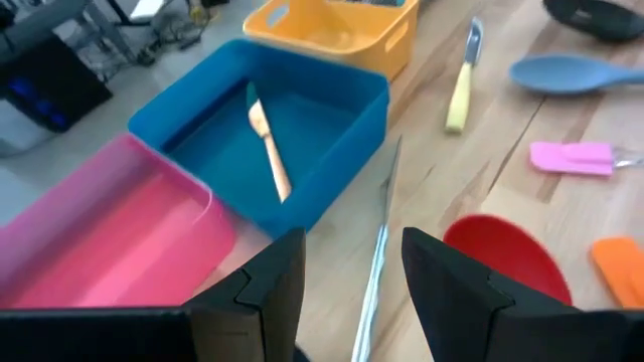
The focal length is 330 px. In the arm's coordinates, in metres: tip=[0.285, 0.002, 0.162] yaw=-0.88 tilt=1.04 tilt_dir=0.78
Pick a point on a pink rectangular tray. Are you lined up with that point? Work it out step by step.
Pink rectangular tray: pixel (122, 239)
Spot straight below the gripper: (373, 350)
Error right in the image ≈ -0.266 m
Error up in the image ≈ 0.123 m
Image right, in the arm's axes = (cos(yaw), sin(yaw)) = (cos(-0.88), sin(-0.88)) = (0.637, -0.771)
Image up, in the arm's axes = (-sin(yaw), cos(yaw)) = (0.771, 0.637)
Move = error right * image right + error up * image up = -0.266 * (0.637, -0.771) + 0.123 * (0.771, 0.637) = (-0.075, 0.283) m
Target = tip + move = (0.285, 0.002) + (-0.075, 0.283) = (0.210, 0.285) m
Length of the move = sqrt((-0.075)^2 + 0.283^2) = 0.293 m
Lined up (within 0.02 m)? 0.293 >= 0.02, so no
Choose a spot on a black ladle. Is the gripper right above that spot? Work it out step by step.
Black ladle: pixel (602, 19)
Spot straight below the gripper: (373, 350)
Error right in the image ≈ 0.275 m
Error up in the image ≈ 0.306 m
Image right, in the arm's axes = (cos(yaw), sin(yaw)) = (cos(-0.88), sin(-0.88)) = (0.637, -0.771)
Image up, in the arm's axes = (-sin(yaw), cos(yaw)) = (0.771, 0.637)
Move = error right * image right + error up * image up = 0.275 * (0.637, -0.771) + 0.306 * (0.771, 0.637) = (0.411, -0.017) m
Target = tip + move = (0.285, 0.002) + (0.411, -0.017) = (0.696, -0.015) m
Length of the move = sqrt(0.411^2 + (-0.017)^2) = 0.411 m
Lined up (within 0.02 m)? 0.411 >= 0.02, so no
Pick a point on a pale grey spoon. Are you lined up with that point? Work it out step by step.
Pale grey spoon: pixel (553, 73)
Spot straight below the gripper: (373, 350)
Error right in the image ≈ 0.206 m
Error up in the image ≈ 0.243 m
Image right, in the arm's axes = (cos(yaw), sin(yaw)) = (cos(-0.88), sin(-0.88)) = (0.637, -0.771)
Image up, in the arm's axes = (-sin(yaw), cos(yaw)) = (0.771, 0.637)
Move = error right * image right + error up * image up = 0.206 * (0.637, -0.771) + 0.243 * (0.771, 0.637) = (0.319, -0.004) m
Target = tip + move = (0.285, 0.002) + (0.319, -0.004) = (0.604, -0.002) m
Length of the move = sqrt(0.319^2 + (-0.004)^2) = 0.319 m
Lined up (within 0.02 m)? 0.319 >= 0.02, so no
